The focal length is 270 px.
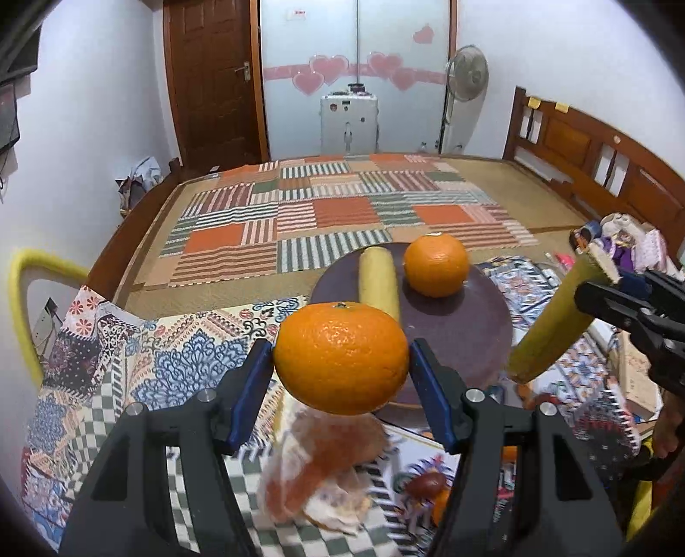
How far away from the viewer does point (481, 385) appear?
0.172 m

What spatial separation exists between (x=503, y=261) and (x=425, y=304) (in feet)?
0.536

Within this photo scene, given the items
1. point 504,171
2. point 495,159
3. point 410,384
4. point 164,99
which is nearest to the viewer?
point 410,384

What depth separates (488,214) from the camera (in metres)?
0.793

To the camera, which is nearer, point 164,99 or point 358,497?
point 358,497

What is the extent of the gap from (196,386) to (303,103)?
1.989 m

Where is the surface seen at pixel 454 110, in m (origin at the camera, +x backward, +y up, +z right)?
(-1.604, 1.291, 0.865)

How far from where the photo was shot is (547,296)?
265 millimetres

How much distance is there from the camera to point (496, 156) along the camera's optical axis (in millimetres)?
1464

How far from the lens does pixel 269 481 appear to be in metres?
0.107

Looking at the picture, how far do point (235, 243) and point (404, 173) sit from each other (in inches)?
29.04

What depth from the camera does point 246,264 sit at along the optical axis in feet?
1.984

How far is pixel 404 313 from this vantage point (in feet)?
0.820

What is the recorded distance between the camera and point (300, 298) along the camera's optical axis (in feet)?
0.926

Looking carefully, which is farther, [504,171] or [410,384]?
[504,171]

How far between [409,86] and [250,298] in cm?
202.0

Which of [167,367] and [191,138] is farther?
[191,138]

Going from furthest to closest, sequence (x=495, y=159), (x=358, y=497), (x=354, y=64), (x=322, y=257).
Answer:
(x=354, y=64)
(x=495, y=159)
(x=322, y=257)
(x=358, y=497)

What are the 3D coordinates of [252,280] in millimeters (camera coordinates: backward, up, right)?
(-565, -5, -199)

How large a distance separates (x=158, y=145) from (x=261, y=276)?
2250 millimetres

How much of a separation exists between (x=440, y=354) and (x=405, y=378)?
12.5cm

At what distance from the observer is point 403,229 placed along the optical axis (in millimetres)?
707

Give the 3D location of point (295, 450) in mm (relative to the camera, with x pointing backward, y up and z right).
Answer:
(-122, -95, -26)
